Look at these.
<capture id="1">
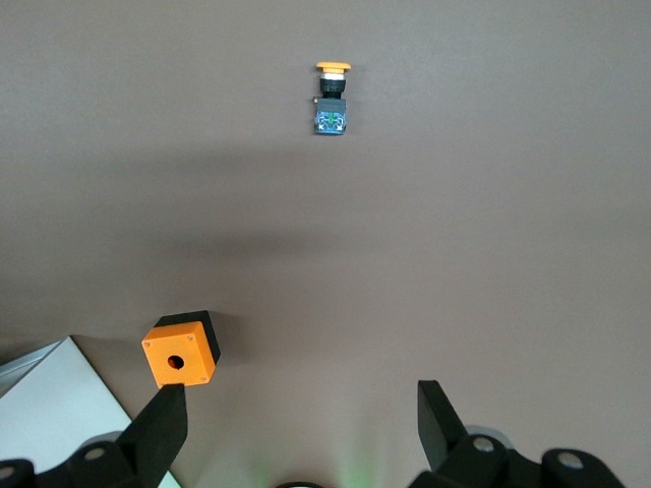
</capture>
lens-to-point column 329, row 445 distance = 64.0 cm
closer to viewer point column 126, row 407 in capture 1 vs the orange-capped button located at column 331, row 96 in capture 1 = the orange-capped button located at column 331, row 96 in capture 1
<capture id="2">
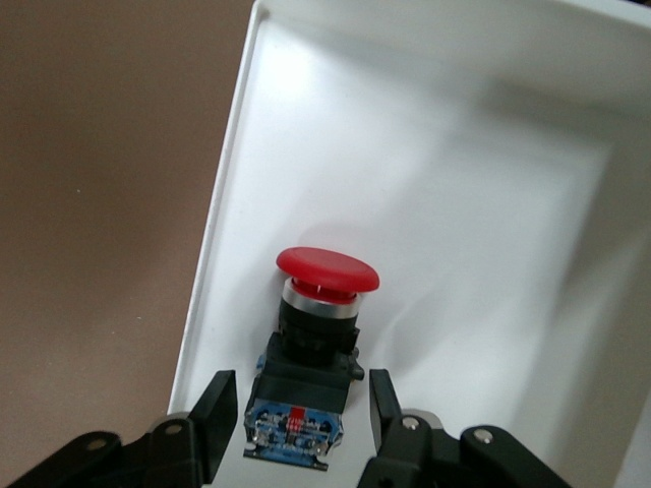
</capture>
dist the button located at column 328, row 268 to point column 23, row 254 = 29.1 cm
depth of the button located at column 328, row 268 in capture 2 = 13.9 cm
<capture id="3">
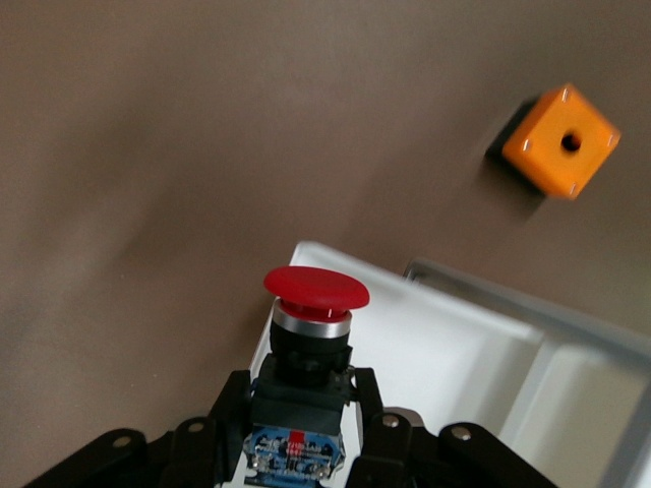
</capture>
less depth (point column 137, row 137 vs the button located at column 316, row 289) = the button located at column 316, row 289
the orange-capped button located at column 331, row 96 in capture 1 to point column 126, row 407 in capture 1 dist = 55.8 cm
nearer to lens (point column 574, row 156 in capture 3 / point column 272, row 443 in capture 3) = point column 272, row 443 in capture 3
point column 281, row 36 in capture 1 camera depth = 44.3 cm
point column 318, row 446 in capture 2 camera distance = 14.7 cm
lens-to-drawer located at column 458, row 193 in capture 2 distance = 15.6 cm
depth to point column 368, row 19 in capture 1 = 43.7 cm
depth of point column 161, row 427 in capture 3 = 41.9 cm
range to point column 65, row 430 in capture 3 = 40.5 cm
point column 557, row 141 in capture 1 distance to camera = 48.0 cm
